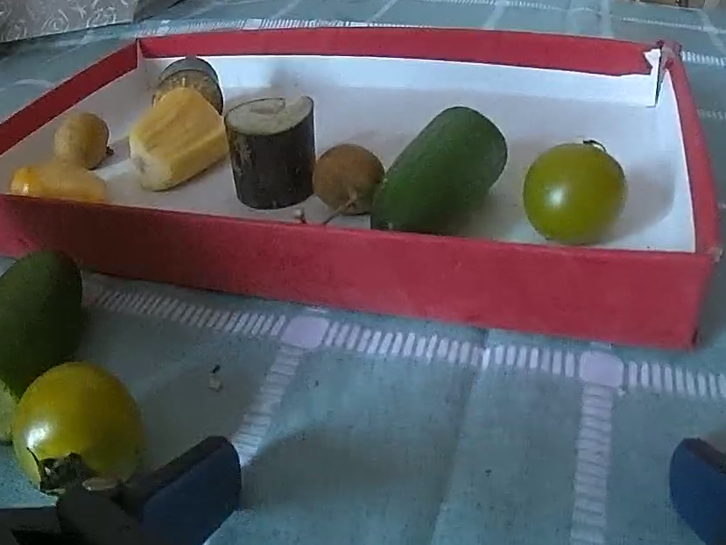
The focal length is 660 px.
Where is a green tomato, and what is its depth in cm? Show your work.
Location: (574, 184)
Endpoints: (523, 192), (625, 192)
Size in pixels = 625 - 523 = 102 px
True size ~ 3.5 cm
Distance from the camera = focal length * true size / size in pixels = 660 * 3.5 / 102 = 22.6 cm
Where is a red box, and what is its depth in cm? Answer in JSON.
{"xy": [632, 295], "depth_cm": 17.4}
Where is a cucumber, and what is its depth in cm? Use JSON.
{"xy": [24, 327], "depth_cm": 15.8}
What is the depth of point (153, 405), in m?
0.171
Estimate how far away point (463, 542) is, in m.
0.140
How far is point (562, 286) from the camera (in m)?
0.175
